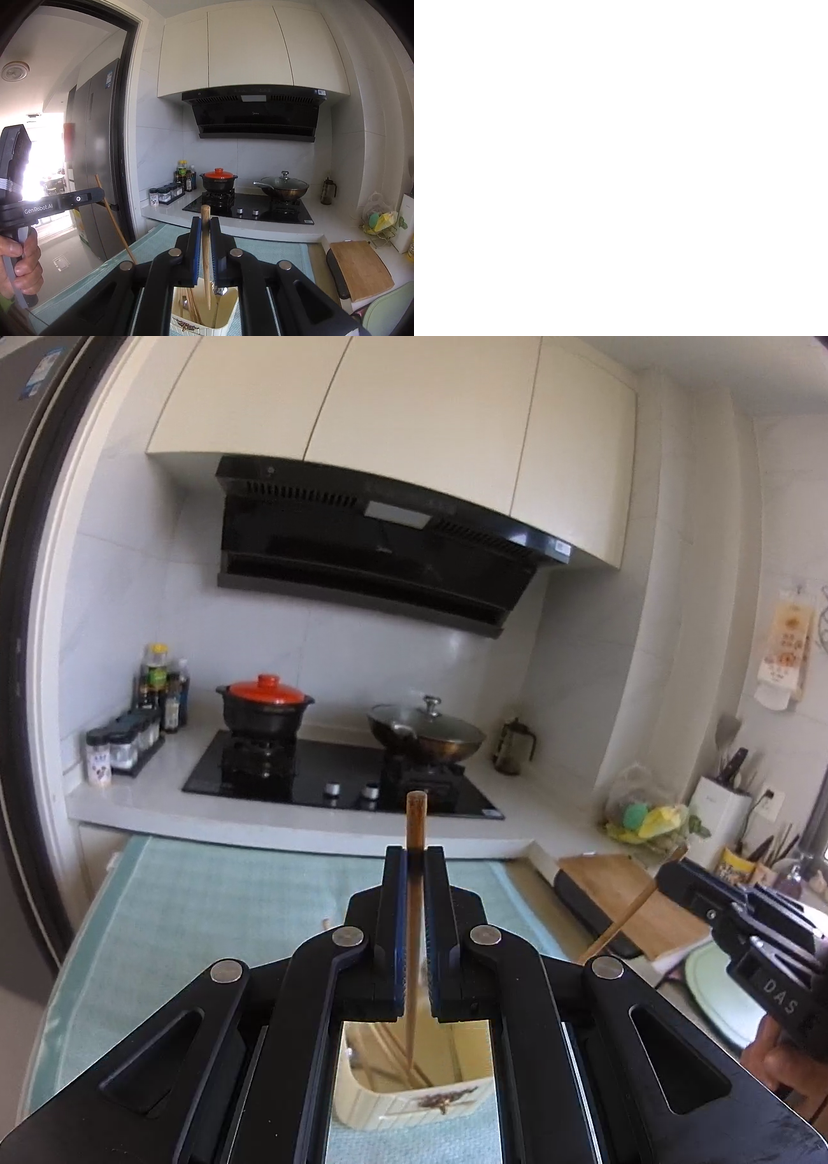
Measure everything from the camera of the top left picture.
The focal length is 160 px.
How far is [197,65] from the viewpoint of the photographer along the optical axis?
2.685ft

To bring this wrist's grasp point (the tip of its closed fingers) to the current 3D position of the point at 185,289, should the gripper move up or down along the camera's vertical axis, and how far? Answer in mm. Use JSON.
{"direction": "down", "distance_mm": 240}

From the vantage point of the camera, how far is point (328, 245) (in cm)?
46.5

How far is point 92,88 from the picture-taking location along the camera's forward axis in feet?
2.953

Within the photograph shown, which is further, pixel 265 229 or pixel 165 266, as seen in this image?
pixel 265 229

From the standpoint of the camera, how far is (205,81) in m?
0.827

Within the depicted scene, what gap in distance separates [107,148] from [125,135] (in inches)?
8.53

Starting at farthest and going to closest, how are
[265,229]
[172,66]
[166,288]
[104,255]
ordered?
[104,255]
[172,66]
[265,229]
[166,288]

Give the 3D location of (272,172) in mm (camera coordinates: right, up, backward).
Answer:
(524, 50, -1145)

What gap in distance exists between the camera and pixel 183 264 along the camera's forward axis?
7.1cm

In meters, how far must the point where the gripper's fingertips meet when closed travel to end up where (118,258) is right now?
0.610

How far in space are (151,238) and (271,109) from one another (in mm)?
1030

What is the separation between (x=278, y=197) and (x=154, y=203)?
0.733m

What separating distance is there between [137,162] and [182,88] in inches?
21.39

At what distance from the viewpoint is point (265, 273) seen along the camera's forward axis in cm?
6.4

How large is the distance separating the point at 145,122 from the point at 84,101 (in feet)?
2.466

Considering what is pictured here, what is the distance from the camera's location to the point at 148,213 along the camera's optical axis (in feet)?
2.978

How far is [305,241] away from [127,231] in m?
1.042

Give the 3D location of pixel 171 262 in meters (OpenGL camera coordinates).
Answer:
(-0.016, -0.041, -0.069)

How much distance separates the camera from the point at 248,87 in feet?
2.484

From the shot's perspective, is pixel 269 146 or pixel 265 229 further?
pixel 269 146

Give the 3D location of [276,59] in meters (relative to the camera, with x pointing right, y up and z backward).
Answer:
(0.409, 0.678, -0.641)

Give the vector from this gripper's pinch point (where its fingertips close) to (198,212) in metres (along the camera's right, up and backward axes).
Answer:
(-0.035, -0.154, -0.753)

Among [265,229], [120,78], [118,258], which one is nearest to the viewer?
[118,258]

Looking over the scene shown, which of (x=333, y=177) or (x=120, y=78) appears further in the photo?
(x=333, y=177)

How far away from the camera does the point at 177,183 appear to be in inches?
46.97

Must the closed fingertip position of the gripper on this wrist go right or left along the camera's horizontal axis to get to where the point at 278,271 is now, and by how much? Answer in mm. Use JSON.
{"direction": "right", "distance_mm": 34}
